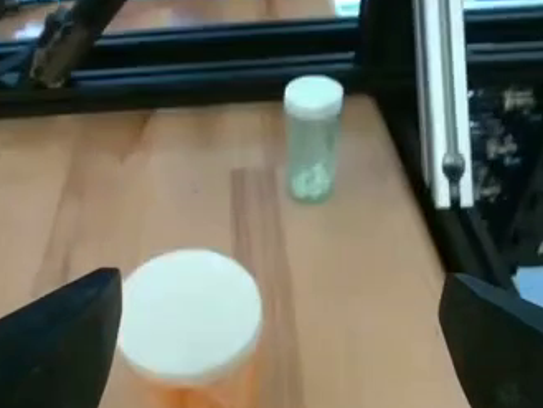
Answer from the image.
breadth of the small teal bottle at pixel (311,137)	0.025 m
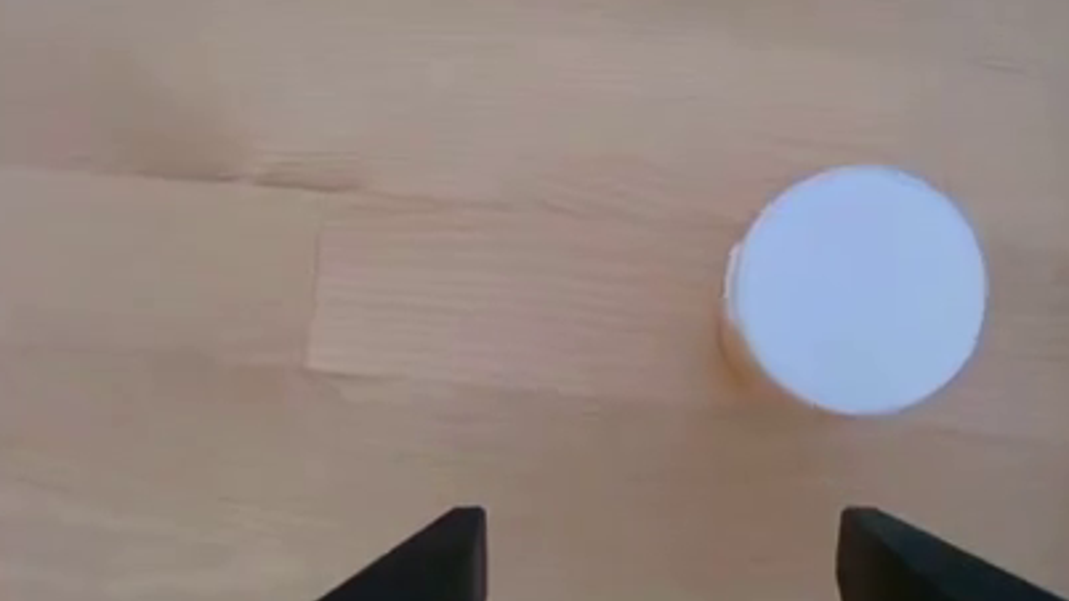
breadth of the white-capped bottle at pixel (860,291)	0.044 m
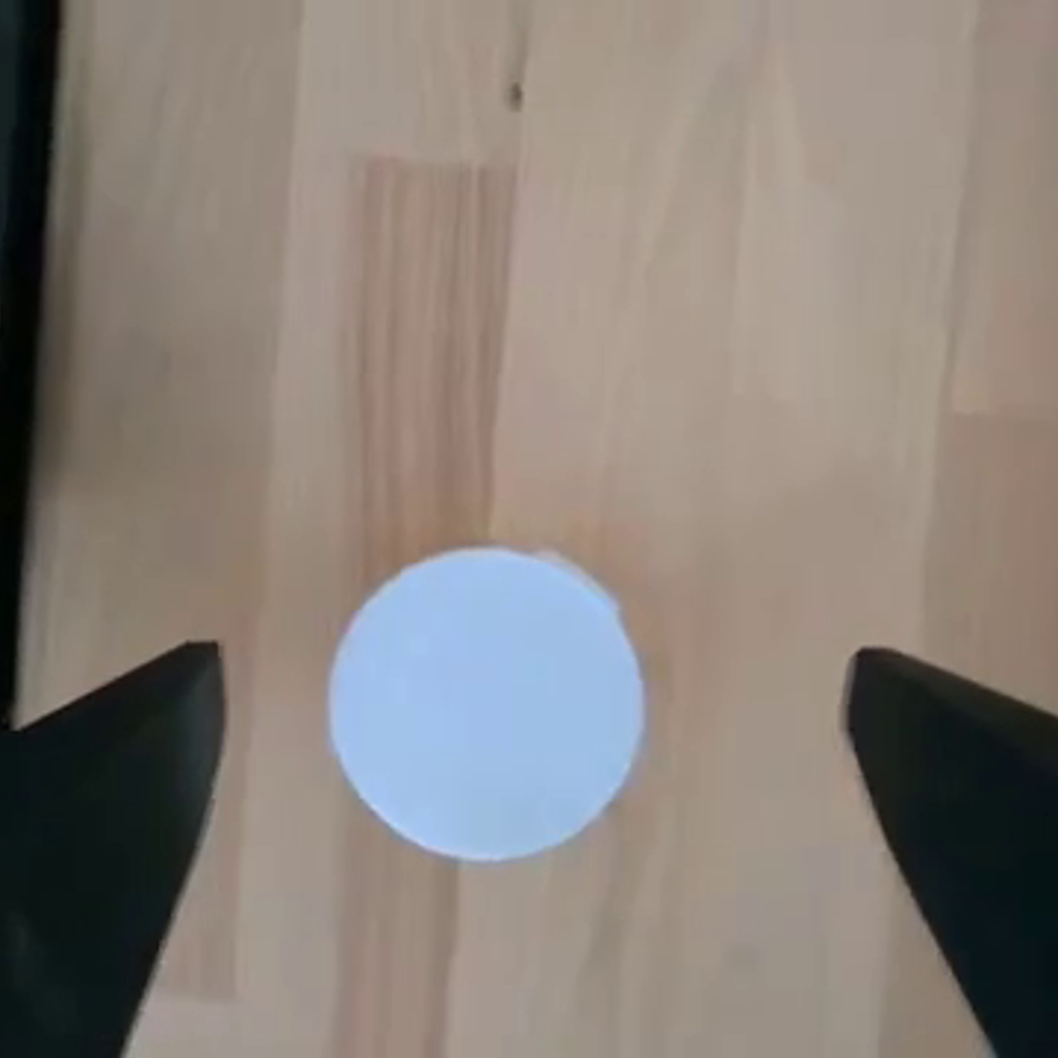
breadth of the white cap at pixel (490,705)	0.045 m
